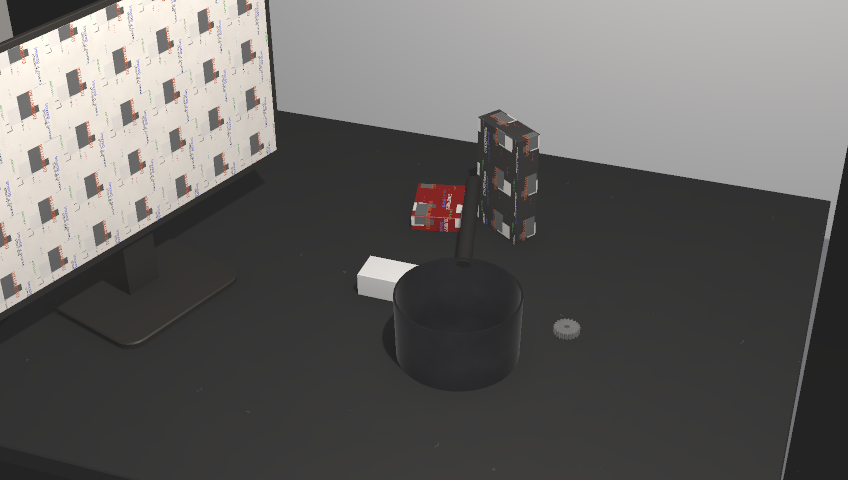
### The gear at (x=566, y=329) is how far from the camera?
1.82 m

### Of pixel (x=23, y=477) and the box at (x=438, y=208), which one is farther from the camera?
Pixel (x=23, y=477)

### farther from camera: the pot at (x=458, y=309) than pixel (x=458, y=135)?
Nope

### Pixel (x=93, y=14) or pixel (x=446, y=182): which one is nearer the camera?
Pixel (x=93, y=14)

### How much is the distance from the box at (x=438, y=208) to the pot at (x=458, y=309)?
0.24 m

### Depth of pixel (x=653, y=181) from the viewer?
2.15 m

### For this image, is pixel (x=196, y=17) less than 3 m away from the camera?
Yep

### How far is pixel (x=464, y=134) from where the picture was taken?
2.42 m

